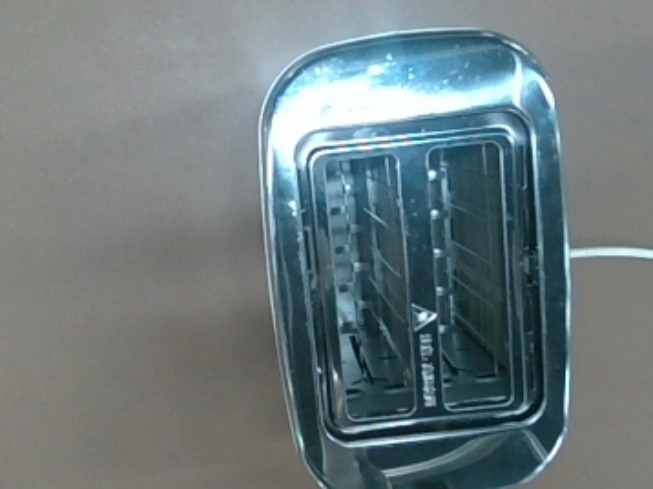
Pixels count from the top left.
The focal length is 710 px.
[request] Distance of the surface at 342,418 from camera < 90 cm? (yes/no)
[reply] yes
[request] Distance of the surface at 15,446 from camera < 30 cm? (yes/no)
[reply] no
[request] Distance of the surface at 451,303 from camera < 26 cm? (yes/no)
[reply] no
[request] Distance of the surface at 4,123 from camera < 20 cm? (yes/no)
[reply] no
